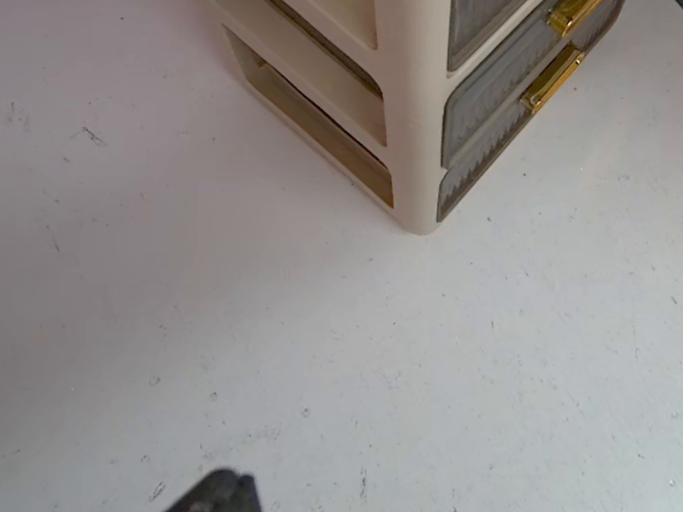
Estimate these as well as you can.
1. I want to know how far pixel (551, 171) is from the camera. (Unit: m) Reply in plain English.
Pixel (551, 171) lies at roughly 0.388m from the camera.
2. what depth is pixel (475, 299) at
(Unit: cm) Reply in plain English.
Along the camera's viewing axis, pixel (475, 299) is 37.3cm out.
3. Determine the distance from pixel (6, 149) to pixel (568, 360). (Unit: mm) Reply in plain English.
The Euclidean distance from pixel (6, 149) to pixel (568, 360) measures 329mm.
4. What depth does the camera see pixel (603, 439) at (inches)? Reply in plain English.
The camera is separated from pixel (603, 439) by 13.5in.
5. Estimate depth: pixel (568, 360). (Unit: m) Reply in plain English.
From the lens, pixel (568, 360) is about 0.357m away.
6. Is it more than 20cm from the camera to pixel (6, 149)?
Yes.
